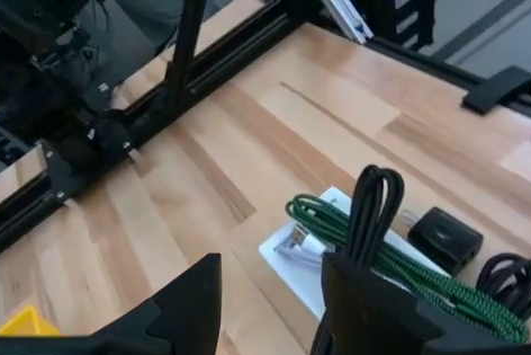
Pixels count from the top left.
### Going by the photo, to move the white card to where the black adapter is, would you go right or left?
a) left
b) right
b) right

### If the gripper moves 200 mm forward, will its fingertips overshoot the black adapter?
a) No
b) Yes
b) Yes

